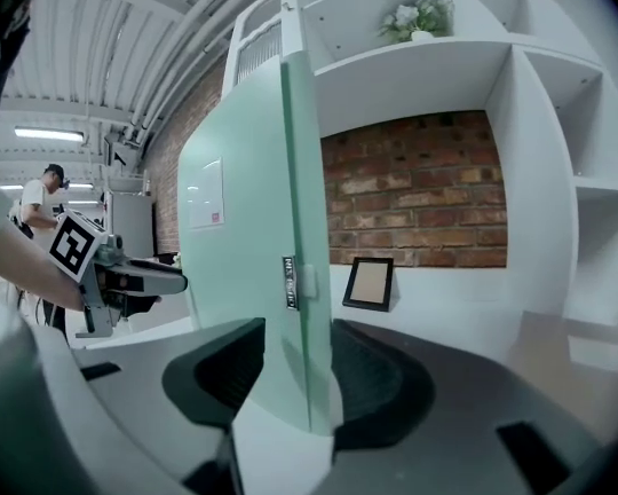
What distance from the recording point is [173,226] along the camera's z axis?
4.519ft

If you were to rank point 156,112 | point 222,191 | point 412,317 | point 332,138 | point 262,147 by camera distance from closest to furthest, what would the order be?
point 262,147, point 222,191, point 412,317, point 332,138, point 156,112

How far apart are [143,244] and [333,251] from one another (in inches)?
89.25

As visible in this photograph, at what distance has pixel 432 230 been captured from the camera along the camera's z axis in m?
0.449

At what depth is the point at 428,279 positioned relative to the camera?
403 millimetres

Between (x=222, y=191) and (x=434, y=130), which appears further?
(x=434, y=130)

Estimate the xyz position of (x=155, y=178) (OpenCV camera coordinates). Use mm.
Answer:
(-2056, -913, 1698)

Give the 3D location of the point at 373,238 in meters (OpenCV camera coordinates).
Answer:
(0.207, -0.026, 0.538)

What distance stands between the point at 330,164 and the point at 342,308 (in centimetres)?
47.5

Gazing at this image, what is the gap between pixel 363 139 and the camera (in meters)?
0.506

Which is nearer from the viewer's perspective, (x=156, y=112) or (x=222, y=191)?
(x=222, y=191)

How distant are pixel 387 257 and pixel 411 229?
0.111m

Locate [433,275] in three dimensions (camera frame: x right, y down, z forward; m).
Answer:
(0.319, 0.075, 0.397)

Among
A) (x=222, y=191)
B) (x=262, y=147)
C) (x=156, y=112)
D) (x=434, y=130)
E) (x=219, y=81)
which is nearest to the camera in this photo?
(x=262, y=147)

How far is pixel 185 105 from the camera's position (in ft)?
3.866

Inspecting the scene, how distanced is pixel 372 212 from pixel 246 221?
49.4 cm

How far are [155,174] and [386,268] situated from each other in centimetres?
279.3

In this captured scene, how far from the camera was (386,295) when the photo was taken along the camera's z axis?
390mm

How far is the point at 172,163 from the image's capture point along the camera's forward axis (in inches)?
52.72

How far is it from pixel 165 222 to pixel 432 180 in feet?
7.250

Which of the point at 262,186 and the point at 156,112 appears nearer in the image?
the point at 262,186

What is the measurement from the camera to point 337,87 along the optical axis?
28.8 cm

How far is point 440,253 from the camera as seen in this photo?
0.444 m
